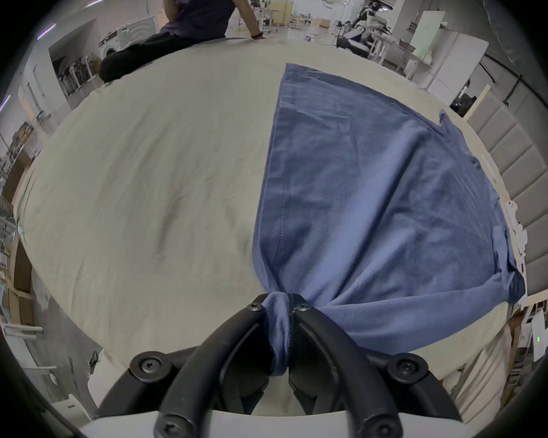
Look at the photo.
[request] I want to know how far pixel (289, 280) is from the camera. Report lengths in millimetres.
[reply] 141 mm.
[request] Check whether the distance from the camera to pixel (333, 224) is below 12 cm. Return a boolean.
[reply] False
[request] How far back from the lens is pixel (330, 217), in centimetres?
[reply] I'd say 16.0 cm.
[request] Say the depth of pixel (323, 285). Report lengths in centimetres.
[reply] That's 13.7 cm.
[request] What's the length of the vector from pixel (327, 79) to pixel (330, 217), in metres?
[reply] Roughly 0.279 m in a straight line.
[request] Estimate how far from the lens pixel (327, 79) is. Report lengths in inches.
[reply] I'd estimate 9.7 in.
